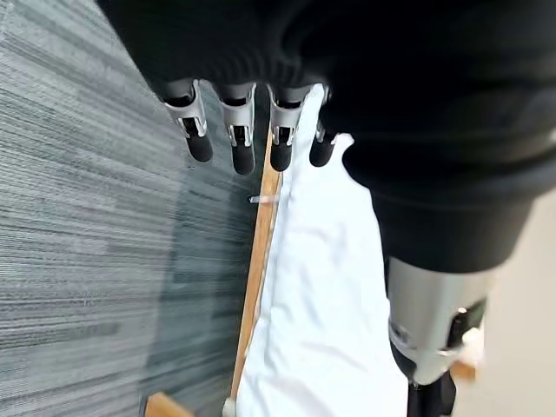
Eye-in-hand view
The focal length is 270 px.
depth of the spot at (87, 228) About 60.9 centimeters
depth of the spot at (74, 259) About 59.0 centimeters
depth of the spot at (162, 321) About 77.1 centimeters
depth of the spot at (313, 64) About 6.2 centimeters
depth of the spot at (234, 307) About 101.4 centimeters
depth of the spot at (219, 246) About 93.8 centimeters
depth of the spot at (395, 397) About 46.1 centimeters
